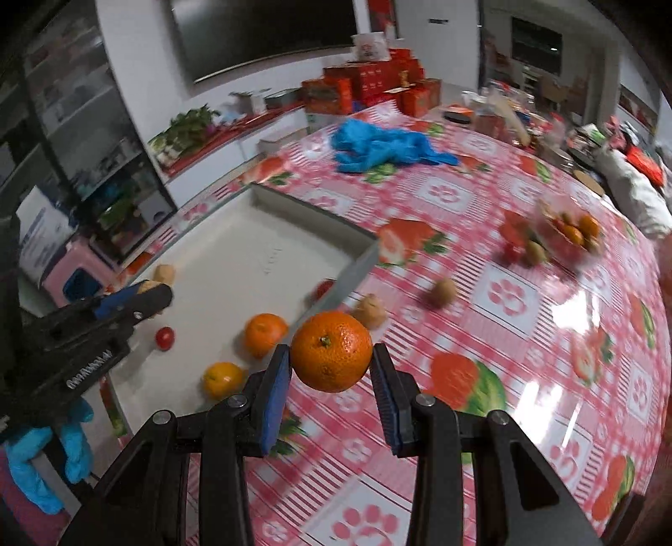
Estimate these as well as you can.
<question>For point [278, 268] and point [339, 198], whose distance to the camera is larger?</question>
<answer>Point [339, 198]</answer>
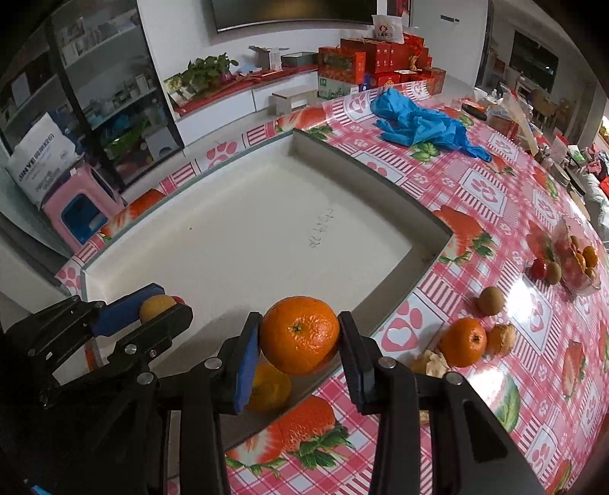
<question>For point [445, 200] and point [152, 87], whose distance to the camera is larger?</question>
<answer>Point [152, 87]</answer>
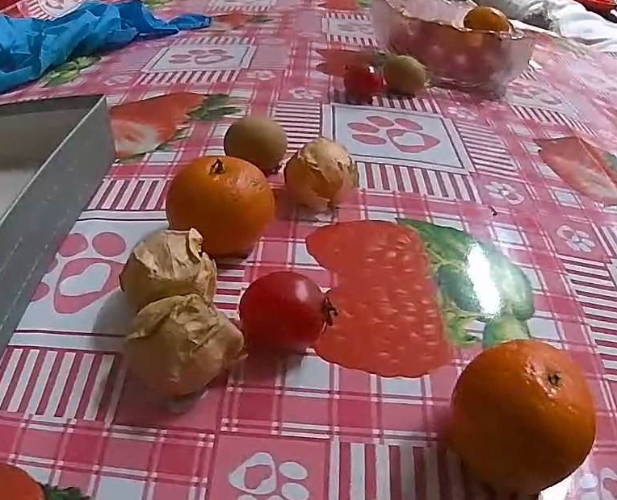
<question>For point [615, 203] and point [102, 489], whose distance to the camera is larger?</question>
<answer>Point [615, 203]</answer>
